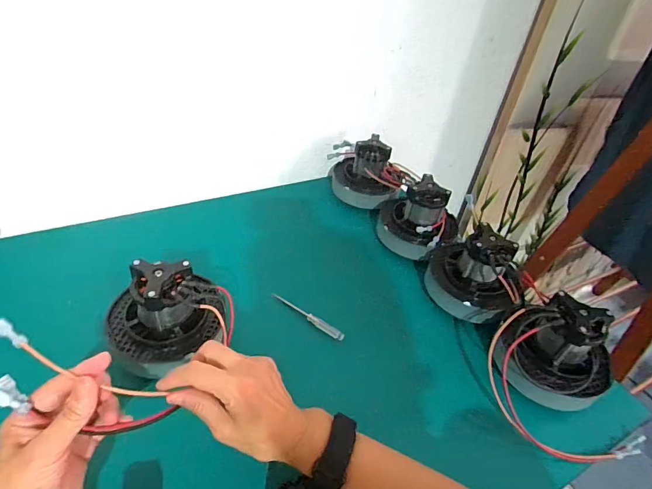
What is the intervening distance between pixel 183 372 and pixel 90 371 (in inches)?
2.62

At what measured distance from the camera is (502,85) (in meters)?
0.896

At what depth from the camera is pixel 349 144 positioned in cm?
78.3

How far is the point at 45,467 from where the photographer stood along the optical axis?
27.1 centimetres

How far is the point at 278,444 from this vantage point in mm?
327

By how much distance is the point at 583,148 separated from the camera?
3.419 feet

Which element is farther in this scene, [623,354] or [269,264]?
[623,354]

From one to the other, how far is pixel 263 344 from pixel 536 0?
839 millimetres

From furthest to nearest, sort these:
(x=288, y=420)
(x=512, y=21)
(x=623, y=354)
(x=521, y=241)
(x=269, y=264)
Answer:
(x=521, y=241)
(x=623, y=354)
(x=512, y=21)
(x=269, y=264)
(x=288, y=420)

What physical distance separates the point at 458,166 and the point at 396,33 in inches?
17.37

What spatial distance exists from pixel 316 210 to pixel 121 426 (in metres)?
0.474

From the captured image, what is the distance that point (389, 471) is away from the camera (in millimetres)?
336

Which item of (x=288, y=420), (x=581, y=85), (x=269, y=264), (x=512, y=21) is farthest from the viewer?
(x=581, y=85)

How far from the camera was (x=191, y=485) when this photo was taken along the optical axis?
0.365 m

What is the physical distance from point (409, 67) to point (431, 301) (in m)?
0.451

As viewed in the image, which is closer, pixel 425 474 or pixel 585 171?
pixel 425 474

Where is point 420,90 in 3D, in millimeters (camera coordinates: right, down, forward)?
(192, -311, 800)

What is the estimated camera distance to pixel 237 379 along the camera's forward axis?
324 mm

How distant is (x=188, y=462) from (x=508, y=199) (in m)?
1.021

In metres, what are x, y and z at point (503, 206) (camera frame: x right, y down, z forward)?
(0.497, -0.105, 1.104)

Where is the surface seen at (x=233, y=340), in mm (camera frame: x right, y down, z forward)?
(-137, 142, 588)

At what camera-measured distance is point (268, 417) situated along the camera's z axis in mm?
327

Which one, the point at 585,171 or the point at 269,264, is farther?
the point at 585,171
